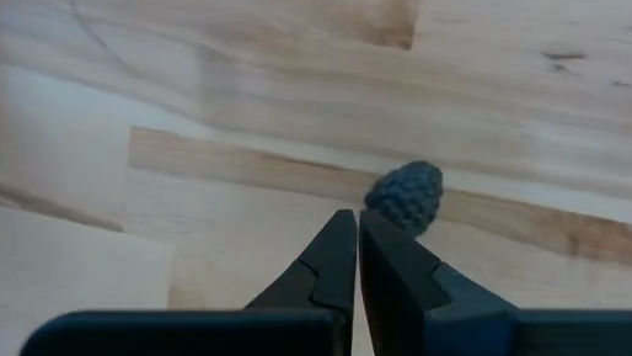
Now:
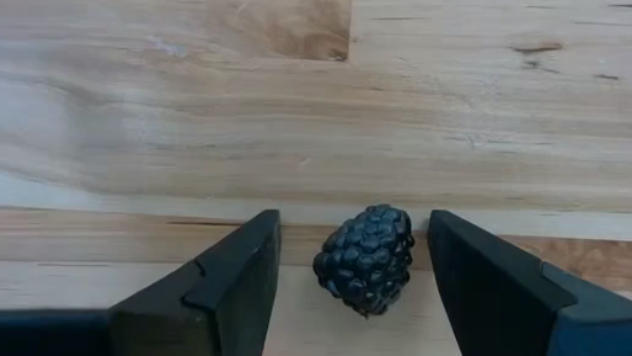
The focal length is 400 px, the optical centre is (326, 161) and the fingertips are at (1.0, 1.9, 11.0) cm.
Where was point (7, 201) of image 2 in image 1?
[151, 125]
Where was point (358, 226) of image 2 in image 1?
[401, 176]
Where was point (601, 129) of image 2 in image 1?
[610, 127]
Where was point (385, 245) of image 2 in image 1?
[420, 187]
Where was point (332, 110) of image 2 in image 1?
[394, 85]
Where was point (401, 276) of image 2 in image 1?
[430, 214]
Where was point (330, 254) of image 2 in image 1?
[378, 191]
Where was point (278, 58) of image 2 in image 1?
[359, 42]
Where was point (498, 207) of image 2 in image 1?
[515, 179]
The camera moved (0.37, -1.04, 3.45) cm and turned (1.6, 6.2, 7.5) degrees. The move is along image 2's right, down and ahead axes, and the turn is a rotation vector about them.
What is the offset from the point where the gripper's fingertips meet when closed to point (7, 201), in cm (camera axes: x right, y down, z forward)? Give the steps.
Same point in image 1: (151, 125)
Lens distortion: small
With the camera's turn undone = (151, 125) rotated by (-1.6, -6.2, -7.5) degrees = (94, 162)
Shift in x = 94 − 7 = 87 px
Pixels from centre = 94 − 326 = -232 px
Depth = (focal length × move right − pixels from centre × move ahead) / shift = (400 × 0.37 − (-232) × 3.45) / 87 = (148 − (-800.4)) / 87 = 948.4 / 87 = 10.9 cm
Right of the camera = (x − centre x) × depth / focal length = (7 − 326) × 10.9 / 400 = -8.7 cm
Down from the camera = (y − centre y) × depth / focal length = (201 − 161) × 10.9 / 400 = 1.1 cm
Offset = (right, down, depth) − fingertips = (-8.7, 1.1, 10.9) − (1.0, 1.9, 11.0) = (-9.7, -0.8, -0.1) cm
Between the fingers? no
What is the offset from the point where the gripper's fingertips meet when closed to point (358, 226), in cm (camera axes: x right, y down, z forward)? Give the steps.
Same point in image 1: (401, 176)
Lens distortion: small
With the camera's turn undone = (401, 176) rotated by (-1.6, -6.2, -7.5) degrees = (359, 180)
Shift in y = 180 − 226 = -46 px
Pixels from centre = 180 − 161 = 19 px
Depth = (focal length × move down − pixels from centre × move ahead) / shift = (400 × (-1.04) − 19 × 3.45) / (-46) = (-416 − 65.55) / (-46) = -481.55 / (-46) = 10.5 cm
Right of the camera = (x − centre x) × depth / focal length = (358 − 326) × 10.5 / 400 = 0.8 cm
Down from the camera = (y − centre y) × depth / focal length = (226 − 161) × 10.5 / 400 = 1.7 cm
Offset = (right, down, depth) − fingertips = (0.8, 1.7, 10.5) − (1.0, 1.9, 11.0) = (-0.2, -0.2, -0.5) cm
Between the fingers? yes
